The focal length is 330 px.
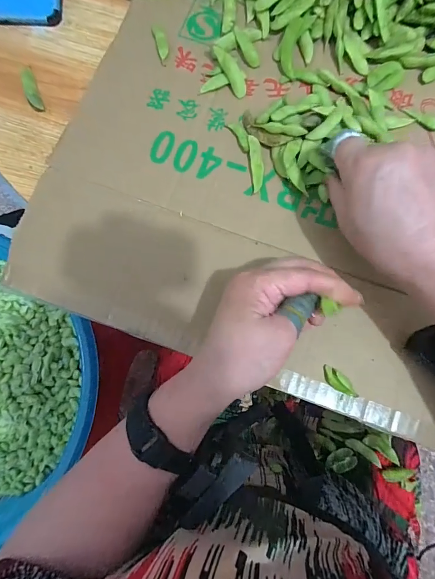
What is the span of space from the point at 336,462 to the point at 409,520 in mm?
106

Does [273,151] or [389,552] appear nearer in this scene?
[273,151]

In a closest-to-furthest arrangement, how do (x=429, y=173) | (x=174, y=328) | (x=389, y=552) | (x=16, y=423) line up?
1. (x=429, y=173)
2. (x=174, y=328)
3. (x=389, y=552)
4. (x=16, y=423)

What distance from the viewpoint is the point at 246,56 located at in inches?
12.74

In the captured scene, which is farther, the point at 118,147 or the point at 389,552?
the point at 389,552

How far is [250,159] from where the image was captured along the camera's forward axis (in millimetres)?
309

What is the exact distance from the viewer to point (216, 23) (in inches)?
13.18

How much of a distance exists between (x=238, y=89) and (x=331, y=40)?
109 mm

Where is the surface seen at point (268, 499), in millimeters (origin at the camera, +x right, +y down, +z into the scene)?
(52, 213, 334)

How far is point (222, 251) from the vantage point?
0.298 metres

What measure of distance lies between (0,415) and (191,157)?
1.300ft

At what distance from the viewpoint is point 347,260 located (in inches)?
11.51

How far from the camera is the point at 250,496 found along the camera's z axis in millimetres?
331

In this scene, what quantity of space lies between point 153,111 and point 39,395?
37.1 cm

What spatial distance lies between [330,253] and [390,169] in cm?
9.6

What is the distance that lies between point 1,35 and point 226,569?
0.510 m

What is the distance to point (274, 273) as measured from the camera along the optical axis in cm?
23.0

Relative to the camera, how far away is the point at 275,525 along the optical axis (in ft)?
0.961

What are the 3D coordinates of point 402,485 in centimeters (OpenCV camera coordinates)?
(24.3, 25.8, 43.5)

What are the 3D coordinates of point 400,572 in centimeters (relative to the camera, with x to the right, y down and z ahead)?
(19.9, 30.8, 35.9)

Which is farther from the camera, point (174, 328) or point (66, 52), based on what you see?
point (66, 52)

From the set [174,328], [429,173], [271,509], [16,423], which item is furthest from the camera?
[16,423]

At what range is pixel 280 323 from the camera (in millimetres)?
217
